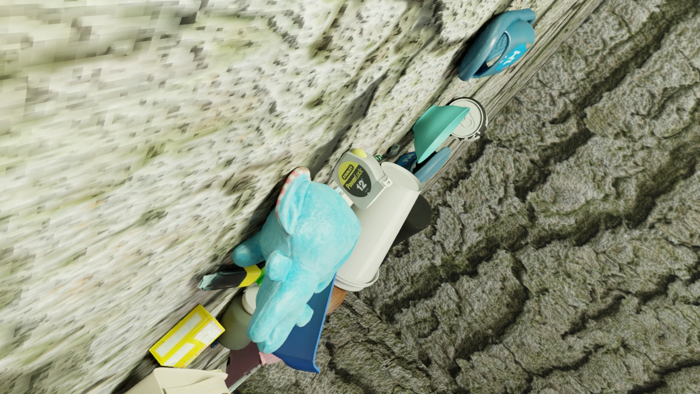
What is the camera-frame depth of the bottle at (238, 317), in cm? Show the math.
Edges: (247, 287), (238, 350)
True size across the line of sight: about 9.4 cm
Size in pixels = sqrt((247 - 238)^2 + (350 - 287)^2) = 64 px
Focal length: about 500 px
Depth = focal length * true size / size in pixels = 500 * 9.4 / 64 = 73.4 cm
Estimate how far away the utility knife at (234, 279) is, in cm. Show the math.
Edges: (199, 282), (263, 274)
True size across the line of sight: about 7.3 cm
Size in pixels = sqrt((263 - 199)^2 + (282 - 274)^2) = 64 px
Depth = focal length * true size / size in pixels = 500 * 7.3 / 64 = 57.0 cm
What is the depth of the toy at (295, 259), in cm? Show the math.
Edges: (345, 199), (247, 333)
True size across the line of sight: about 17.1 cm
Size in pixels = sqrt((345 - 247)^2 + (333 - 199)^2) = 166 px
Depth = focal length * true size / size in pixels = 500 * 17.1 / 166 = 51.5 cm
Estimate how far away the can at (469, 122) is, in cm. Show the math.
Edges: (467, 97), (467, 141)
True size across the line of sight: about 8.5 cm
Size in pixels = 141 - 97 = 44 px
Depth = focal length * true size / size in pixels = 500 * 8.5 / 44 = 96.6 cm
